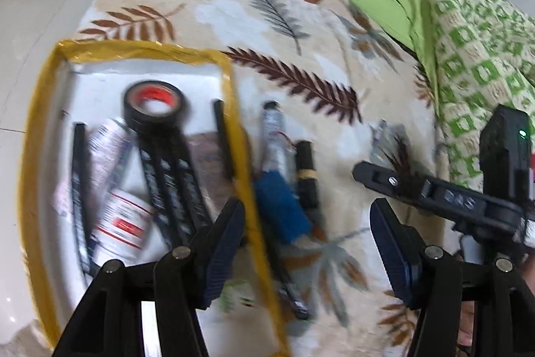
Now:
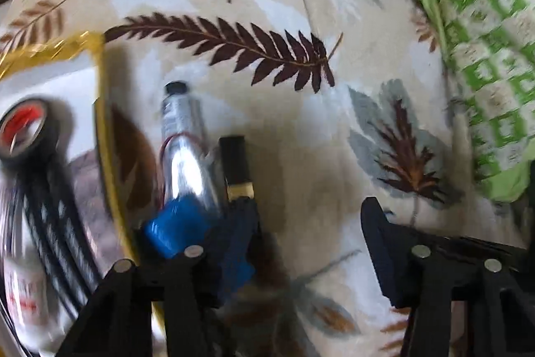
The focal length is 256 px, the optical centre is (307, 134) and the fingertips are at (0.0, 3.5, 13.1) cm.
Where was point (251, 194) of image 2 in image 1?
[314, 178]
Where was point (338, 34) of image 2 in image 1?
[366, 89]
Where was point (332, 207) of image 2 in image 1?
[357, 197]
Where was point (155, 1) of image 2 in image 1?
[248, 40]
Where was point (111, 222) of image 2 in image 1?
[228, 181]
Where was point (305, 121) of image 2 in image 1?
[343, 141]
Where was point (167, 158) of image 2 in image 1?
[267, 146]
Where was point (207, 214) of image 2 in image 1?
[287, 186]
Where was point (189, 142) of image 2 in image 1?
[282, 139]
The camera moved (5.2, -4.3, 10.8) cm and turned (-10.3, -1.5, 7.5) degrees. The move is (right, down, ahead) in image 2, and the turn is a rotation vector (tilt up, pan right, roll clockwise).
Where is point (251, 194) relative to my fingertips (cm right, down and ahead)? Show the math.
Match in image 1: (314, 178)
Lens distortion: small
With the camera's turn undone = (314, 178) rotated by (10.3, 1.5, -7.5) degrees = (323, 130)
Shift in x = 323 − 251 = 72 px
Pixels from centre = 323 − 307 = 16 px
Depth = (focal length × move right − pixels from centre × move ahead) / shift = (256 × 5.2 − 16 × 10.8) / 72 = (1331.2 − 172.8) / 72 = 1158.4 / 72 = 16.1 cm
Right of the camera ≈ -3.7 cm
Down from the camera ≈ 3.9 cm
Offset = (right, down, depth) − fingertips = (-3.7, 3.9, 16.1) − (0.0, 3.5, 13.1) = (-3.7, 0.4, 3.0) cm
Between the fingers? no
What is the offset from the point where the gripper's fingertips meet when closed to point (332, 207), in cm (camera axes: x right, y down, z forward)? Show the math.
Match in image 1: (357, 197)
Lens distortion: small
With the camera's turn undone = (357, 197) rotated by (10.3, 1.5, -7.5) degrees = (367, 143)
Shift in y = 143 − 207 = -64 px
Pixels from centre = 143 − 134 = 9 px
Depth = (focal length × move down − pixels from centre × move ahead) / shift = (256 × (-4.3) − 9 × 10.8) / (-64) = (-1100.8 − 97.2) / (-64) = -1198 / (-64) = 18.7 cm
Right of the camera ≈ 1.9 cm
Down from the camera ≈ 5.5 cm
Offset = (right, down, depth) − fingertips = (1.9, 5.5, 18.7) − (0.0, 3.5, 13.1) = (1.9, 2.0, 5.6) cm
Between the fingers? no
